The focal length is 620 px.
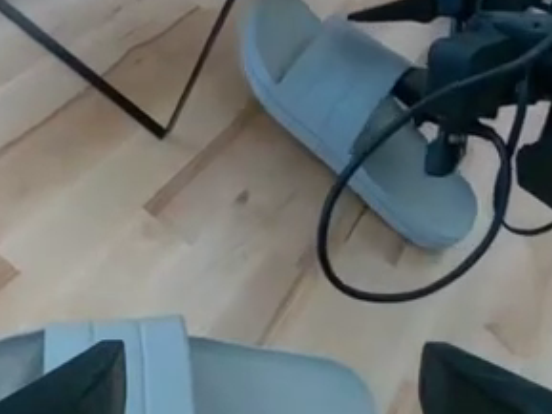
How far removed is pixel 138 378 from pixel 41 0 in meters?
0.324

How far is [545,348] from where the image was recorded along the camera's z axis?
48.7 centimetres

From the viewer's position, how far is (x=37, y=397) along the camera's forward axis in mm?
76

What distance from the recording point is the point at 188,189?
427mm

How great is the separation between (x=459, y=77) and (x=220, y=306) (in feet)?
0.662

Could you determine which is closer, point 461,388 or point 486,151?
point 461,388

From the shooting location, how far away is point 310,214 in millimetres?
457

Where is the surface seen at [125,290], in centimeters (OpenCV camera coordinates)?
(-9.1, 5.1, 36.4)

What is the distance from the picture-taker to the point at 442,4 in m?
0.441

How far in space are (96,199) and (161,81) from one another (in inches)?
4.93

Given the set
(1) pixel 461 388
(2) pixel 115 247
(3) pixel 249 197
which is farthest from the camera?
(3) pixel 249 197

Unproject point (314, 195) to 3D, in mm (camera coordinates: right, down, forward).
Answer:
(27, -8, 468)

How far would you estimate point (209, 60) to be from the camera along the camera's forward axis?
51.1 cm

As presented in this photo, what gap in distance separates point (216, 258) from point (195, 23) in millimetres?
226

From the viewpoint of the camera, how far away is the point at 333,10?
0.635 metres

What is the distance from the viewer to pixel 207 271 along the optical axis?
0.396 meters

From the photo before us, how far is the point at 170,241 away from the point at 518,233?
32.2 centimetres

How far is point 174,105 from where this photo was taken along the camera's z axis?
1.530ft

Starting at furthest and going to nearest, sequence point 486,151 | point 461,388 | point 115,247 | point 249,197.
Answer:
point 486,151 → point 249,197 → point 115,247 → point 461,388

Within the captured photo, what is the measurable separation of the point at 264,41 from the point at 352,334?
23.1cm

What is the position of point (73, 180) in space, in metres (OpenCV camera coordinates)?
(-0.132, -0.017, 0.393)

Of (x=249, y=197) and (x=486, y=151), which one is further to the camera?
(x=486, y=151)

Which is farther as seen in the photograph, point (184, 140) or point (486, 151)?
point (486, 151)
